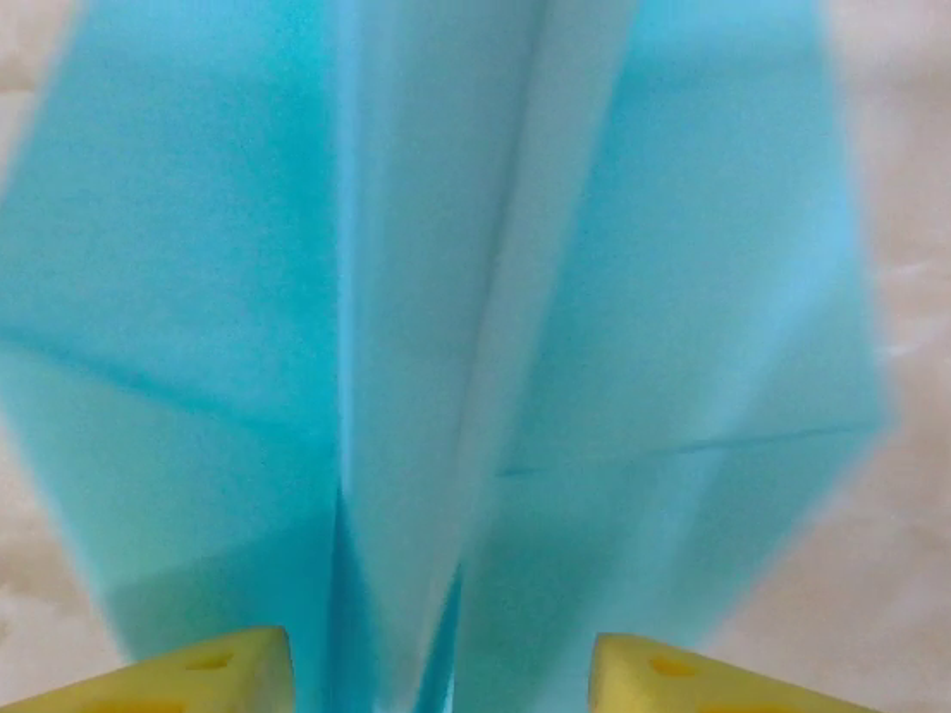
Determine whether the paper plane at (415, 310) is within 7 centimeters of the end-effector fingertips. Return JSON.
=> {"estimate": true}
